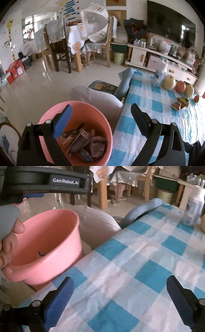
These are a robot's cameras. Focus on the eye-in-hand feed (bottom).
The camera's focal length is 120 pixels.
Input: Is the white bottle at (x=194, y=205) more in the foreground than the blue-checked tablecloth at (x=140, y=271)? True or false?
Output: False.
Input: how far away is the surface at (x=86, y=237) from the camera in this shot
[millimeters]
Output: 410 mm.
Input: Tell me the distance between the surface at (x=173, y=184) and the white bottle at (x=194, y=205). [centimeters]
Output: 112.6 cm.
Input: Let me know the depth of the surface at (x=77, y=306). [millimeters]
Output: 172 mm.
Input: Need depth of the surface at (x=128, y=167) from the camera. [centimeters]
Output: 104.0 cm.
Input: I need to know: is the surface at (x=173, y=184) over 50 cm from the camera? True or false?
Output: True.
